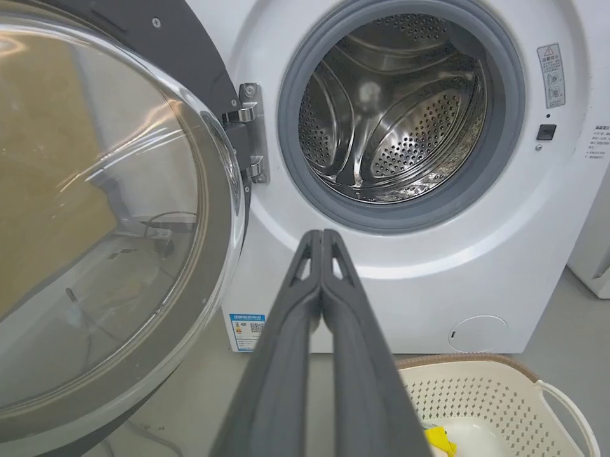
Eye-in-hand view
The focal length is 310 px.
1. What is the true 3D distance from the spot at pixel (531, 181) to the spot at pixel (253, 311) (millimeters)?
513 millimeters.
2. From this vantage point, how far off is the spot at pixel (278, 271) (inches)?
20.9 inches.
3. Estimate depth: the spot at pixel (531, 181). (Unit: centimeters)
43.3 centimeters.
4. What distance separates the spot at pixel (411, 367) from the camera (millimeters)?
477 millimeters.
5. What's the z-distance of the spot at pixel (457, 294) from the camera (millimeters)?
531 millimeters.
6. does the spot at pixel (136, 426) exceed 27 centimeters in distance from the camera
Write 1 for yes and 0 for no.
1
